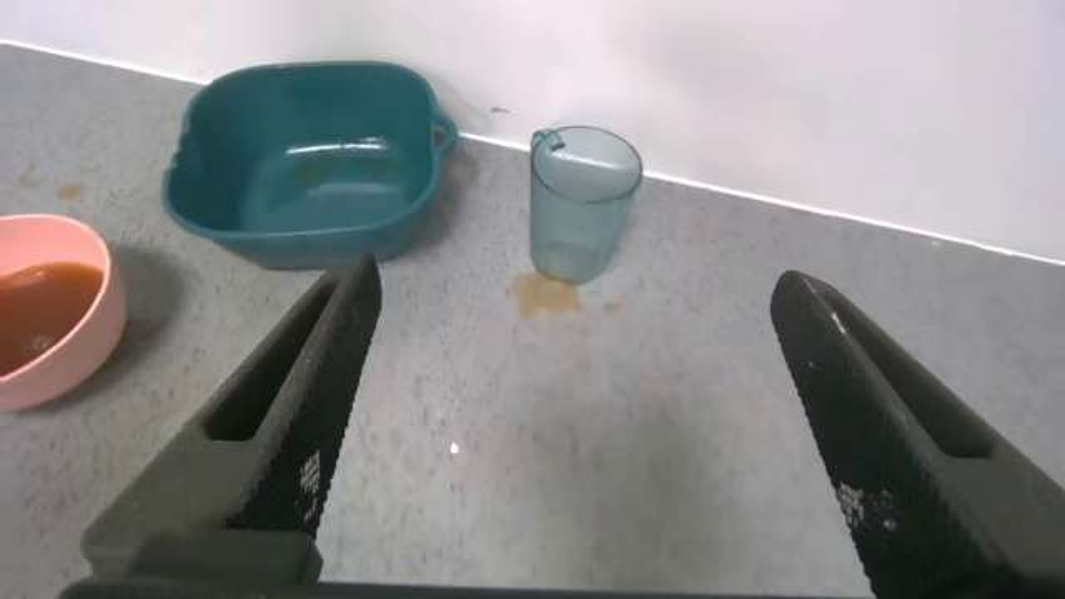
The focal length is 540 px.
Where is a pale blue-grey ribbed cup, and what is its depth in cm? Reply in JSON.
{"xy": [581, 203], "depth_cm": 38.1}
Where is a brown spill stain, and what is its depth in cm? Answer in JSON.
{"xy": [549, 298], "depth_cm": 46.3}
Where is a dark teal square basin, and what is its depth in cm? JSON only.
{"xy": [308, 167], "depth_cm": 52.8}
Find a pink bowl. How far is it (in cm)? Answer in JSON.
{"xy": [95, 340], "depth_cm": 35.9}
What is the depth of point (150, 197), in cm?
50.2
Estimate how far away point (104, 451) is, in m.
0.368
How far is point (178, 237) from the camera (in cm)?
47.7
